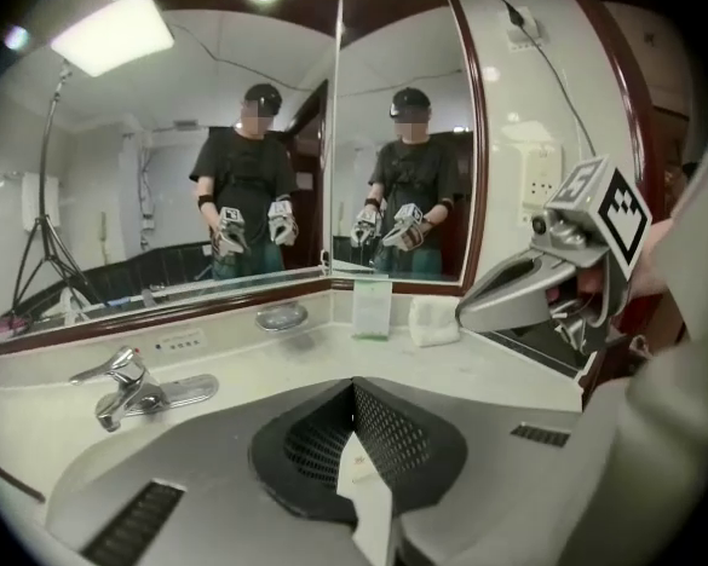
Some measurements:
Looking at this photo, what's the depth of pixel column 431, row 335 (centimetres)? 42.2 centimeters
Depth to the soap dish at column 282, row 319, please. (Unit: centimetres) 35.6 centimeters
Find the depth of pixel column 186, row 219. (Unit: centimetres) 158.9 centimeters
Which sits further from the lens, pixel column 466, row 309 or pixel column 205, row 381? Pixel column 205, row 381
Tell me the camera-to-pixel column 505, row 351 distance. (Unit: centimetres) 37.6 centimeters
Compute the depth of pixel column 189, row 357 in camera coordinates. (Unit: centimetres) 29.2 centimeters
